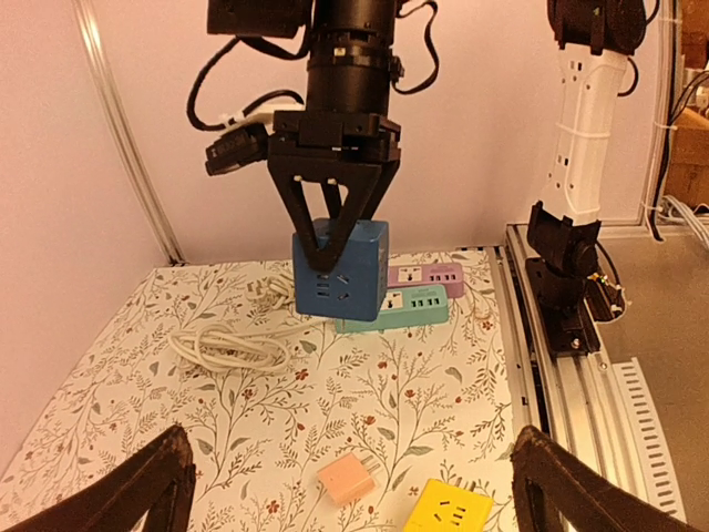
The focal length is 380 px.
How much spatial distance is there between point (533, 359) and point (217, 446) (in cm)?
40.0

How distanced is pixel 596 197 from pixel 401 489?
370mm

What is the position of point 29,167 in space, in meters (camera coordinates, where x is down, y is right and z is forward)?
(-0.156, -0.544, 0.466)

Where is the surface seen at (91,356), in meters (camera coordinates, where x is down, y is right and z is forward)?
(0.175, -0.472, 0.562)

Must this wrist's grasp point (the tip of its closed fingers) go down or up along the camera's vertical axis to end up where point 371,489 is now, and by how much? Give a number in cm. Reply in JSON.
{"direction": "down", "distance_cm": 17.2}

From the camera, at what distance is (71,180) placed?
22.08 inches

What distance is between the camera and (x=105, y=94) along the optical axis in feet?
2.000

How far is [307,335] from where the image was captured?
1.733 ft

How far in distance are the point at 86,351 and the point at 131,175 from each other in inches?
14.94

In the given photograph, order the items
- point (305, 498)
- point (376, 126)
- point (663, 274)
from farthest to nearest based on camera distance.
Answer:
point (663, 274)
point (305, 498)
point (376, 126)

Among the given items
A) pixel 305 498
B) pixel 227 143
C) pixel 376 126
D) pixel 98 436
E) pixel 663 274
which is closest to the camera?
pixel 376 126

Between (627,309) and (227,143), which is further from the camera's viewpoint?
(627,309)

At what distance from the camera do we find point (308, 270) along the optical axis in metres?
0.253

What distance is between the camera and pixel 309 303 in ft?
0.856

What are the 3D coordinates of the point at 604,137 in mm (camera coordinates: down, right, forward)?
(-128, 265, 321)

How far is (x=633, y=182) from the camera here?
550mm

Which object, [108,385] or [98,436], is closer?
[98,436]

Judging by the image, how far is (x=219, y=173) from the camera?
27.5 cm

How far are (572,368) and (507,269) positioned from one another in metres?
0.229

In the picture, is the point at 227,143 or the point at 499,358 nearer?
the point at 227,143

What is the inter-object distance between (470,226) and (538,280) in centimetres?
20.3

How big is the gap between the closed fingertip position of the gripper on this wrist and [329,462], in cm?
31.2

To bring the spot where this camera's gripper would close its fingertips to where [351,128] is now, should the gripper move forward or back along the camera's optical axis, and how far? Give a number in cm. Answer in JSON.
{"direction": "forward", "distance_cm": 10.8}

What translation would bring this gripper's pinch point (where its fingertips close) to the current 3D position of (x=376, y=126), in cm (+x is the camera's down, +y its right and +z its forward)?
(-12.7, 1.4, 10.8)

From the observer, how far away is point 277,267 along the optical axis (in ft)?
2.265

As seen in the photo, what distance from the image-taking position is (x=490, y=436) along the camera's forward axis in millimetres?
348

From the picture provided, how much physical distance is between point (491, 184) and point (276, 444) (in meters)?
0.534
